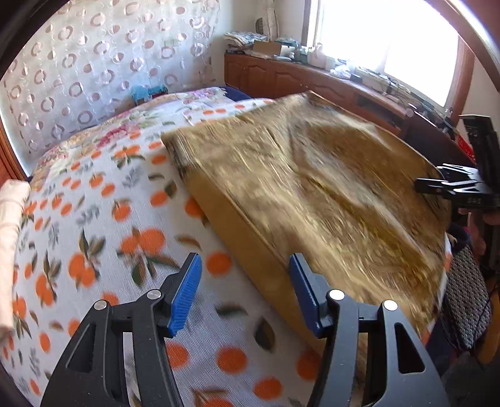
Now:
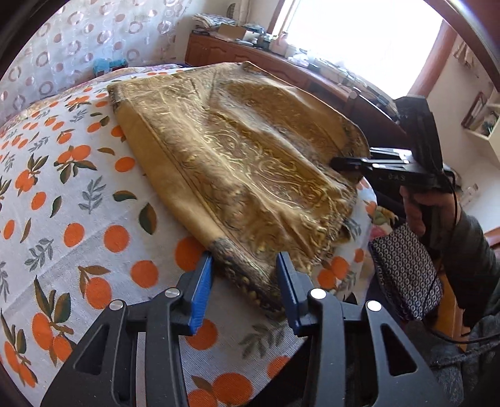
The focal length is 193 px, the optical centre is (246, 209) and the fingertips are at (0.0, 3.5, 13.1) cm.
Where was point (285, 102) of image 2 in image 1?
[370, 147]
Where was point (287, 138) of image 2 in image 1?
[383, 203]
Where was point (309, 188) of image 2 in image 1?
[412, 273]
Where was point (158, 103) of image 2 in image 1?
[242, 171]
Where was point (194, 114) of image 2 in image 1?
[286, 182]
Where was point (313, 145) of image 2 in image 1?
[405, 200]
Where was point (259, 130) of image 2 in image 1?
[360, 202]
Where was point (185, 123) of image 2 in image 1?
[285, 203]
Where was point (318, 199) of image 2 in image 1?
[420, 284]
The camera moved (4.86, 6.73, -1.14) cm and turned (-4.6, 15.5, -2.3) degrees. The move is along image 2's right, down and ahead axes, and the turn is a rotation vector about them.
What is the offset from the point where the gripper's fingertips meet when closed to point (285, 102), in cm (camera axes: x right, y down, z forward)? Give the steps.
Same point in image 1: (370, 147)
Lens distortion: too large to triangulate
Depth ≈ 24.0 cm
Right of the camera ≈ 5.6 cm
Down from the camera ≈ -15.3 cm
Offset = (right, down, depth) - fingertips = (5.6, -15.3, 24.0) - (0.0, 3.5, 13.1) = (5.6, -18.8, 10.9) cm
Would closing now pinch that exact spot? no
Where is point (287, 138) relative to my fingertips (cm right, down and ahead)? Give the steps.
Same point in image 1: (383, 203)
Lens distortion: too large to triangulate
Depth ≈ 20.7 cm
Right of the camera ≈ 4.7 cm
Down from the camera ≈ -8.2 cm
Offset = (right, down, depth) - fingertips = (4.7, -8.2, 20.7) - (0.0, 3.5, 13.1) = (4.7, -11.7, 7.6) cm
Would closing now pinch that exact spot? no
